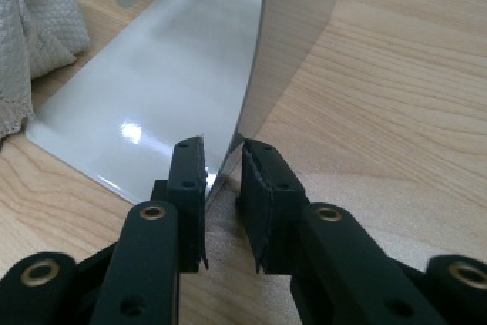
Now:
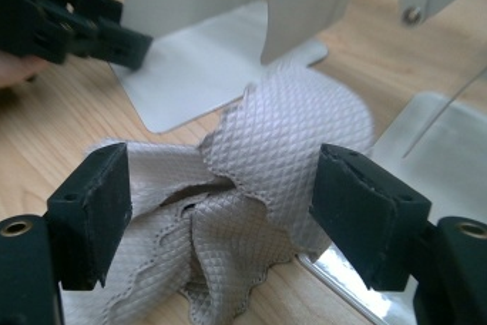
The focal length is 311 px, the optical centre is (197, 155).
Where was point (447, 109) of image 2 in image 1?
out of view
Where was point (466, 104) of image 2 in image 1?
out of view
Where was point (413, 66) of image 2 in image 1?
out of view
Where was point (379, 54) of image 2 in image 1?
out of view
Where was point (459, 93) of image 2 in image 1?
out of view
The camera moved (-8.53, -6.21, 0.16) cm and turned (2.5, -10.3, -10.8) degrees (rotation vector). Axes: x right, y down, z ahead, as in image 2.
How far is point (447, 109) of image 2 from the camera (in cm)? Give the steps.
Match in image 1: out of view, so can't triangulate
Estimated depth ≈ 17.7 cm
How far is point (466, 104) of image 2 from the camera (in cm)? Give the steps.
Match in image 1: out of view, so can't triangulate
Estimated depth ≈ 17.9 cm
